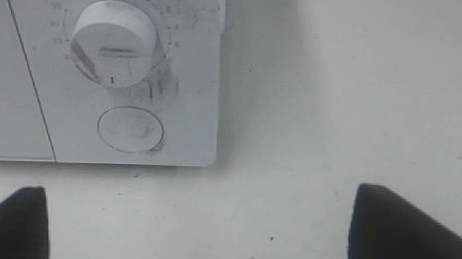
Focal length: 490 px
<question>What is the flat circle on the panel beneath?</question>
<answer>The flat circle is below the round knob.</answer>
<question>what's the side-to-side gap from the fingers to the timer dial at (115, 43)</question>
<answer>3.4 centimetres to the left.</answer>
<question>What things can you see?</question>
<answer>A grey panel with a round knob and a flat circle below it, a pale surface, and two dark gripper fingers.</answer>
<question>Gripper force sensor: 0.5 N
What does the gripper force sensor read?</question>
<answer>0.5 N</answer>
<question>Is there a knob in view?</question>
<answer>Yes, there is.</answer>
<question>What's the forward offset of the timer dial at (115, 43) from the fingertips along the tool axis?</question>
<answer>10.8 centimetres.</answer>
